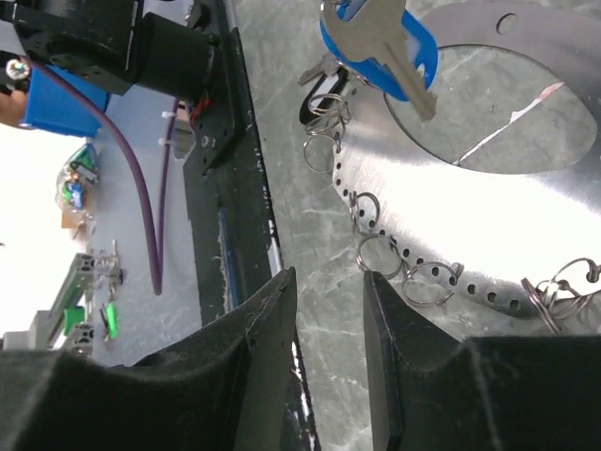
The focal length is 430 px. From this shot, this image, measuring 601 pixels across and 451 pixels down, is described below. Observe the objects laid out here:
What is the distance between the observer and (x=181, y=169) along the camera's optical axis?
17.99 inches

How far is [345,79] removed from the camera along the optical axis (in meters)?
0.26

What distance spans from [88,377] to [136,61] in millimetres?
369

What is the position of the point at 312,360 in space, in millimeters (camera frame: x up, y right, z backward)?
(-78, 7, -249)

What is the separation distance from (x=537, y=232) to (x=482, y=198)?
2.8 centimetres

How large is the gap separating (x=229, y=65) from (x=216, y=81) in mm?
20

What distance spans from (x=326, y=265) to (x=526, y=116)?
0.438 feet

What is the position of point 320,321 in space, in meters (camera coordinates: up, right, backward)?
(-0.055, 0.012, -0.248)

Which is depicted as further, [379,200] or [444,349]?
[379,200]

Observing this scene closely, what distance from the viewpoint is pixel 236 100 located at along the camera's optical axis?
36.5cm

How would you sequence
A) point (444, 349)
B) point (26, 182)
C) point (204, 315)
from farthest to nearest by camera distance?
1. point (26, 182)
2. point (204, 315)
3. point (444, 349)

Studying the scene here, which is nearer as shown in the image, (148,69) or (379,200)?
(379,200)

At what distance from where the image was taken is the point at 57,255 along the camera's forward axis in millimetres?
2489

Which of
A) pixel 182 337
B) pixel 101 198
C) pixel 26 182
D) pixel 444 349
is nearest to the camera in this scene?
pixel 444 349

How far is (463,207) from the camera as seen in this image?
178mm

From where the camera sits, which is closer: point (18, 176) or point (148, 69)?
point (148, 69)

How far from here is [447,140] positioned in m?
0.19

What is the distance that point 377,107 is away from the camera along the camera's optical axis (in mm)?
229

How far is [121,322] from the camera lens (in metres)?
0.57

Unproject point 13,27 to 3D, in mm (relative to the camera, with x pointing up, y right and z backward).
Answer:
(133, -192, -310)

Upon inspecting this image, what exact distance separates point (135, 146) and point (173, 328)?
0.30 meters

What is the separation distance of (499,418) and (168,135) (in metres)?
0.50

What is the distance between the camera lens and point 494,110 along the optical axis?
0.560ft
